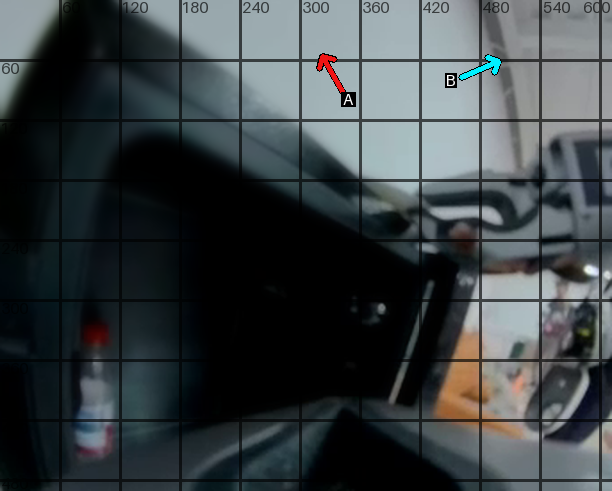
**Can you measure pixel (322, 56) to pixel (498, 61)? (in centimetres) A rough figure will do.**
190 centimetres

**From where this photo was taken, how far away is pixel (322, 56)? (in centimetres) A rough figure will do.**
62 centimetres

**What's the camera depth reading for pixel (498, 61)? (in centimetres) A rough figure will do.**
153 centimetres

